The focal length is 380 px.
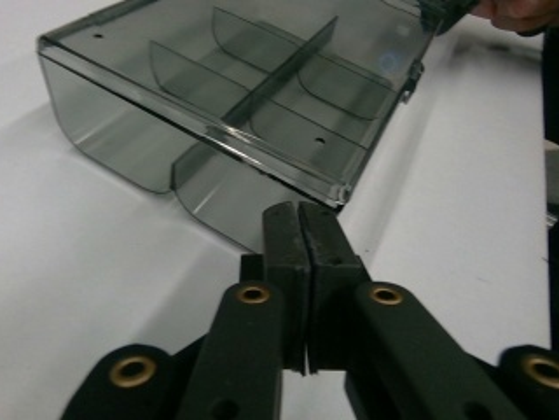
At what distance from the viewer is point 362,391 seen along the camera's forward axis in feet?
0.232

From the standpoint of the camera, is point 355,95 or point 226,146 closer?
point 226,146

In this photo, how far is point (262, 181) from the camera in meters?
0.125

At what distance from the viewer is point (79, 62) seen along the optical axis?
0.430 feet

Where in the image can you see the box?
(240,95)

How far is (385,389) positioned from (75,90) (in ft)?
0.461

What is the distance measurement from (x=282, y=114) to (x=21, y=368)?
0.165 m

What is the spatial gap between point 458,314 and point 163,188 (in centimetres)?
13.6

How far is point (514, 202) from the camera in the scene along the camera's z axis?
0.223m

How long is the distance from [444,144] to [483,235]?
6.9cm

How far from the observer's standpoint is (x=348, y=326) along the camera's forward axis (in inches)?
3.05

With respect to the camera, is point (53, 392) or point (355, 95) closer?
point (53, 392)

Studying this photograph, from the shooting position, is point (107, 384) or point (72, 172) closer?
point (107, 384)

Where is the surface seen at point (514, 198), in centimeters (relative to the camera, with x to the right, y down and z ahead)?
(13.5, -0.7, 22.4)

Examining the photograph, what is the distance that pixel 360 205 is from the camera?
191 mm

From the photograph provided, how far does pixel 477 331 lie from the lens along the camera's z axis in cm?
16.2

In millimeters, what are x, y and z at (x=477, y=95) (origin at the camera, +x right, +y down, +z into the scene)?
(150, -87, 293)

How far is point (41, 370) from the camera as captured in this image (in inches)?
4.48
